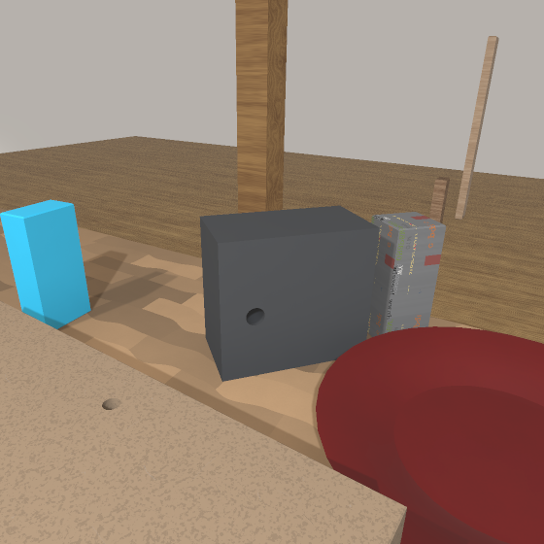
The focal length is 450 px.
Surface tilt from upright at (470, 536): 63°
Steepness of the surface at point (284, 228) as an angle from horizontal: 0°
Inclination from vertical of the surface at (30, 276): 1°
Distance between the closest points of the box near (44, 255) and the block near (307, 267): 0.09 meters
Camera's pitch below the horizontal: 23°
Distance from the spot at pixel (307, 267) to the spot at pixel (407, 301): 0.07 meters
